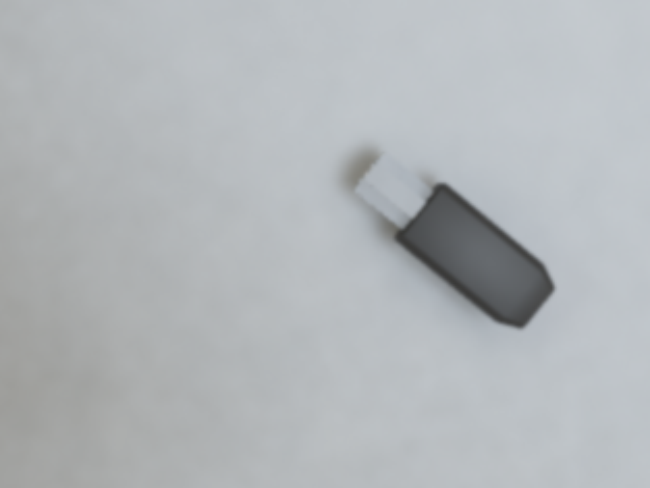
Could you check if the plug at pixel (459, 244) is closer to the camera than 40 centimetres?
Yes.
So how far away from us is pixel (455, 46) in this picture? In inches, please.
It's roughly 10.0 inches from the lens.
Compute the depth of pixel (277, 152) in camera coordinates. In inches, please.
10.0 inches or so.
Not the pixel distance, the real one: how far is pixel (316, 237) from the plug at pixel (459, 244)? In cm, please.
roughly 3.6 centimetres
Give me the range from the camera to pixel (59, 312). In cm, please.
Around 25.6 centimetres.
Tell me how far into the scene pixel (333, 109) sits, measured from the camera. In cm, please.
It's about 25.4 centimetres away.
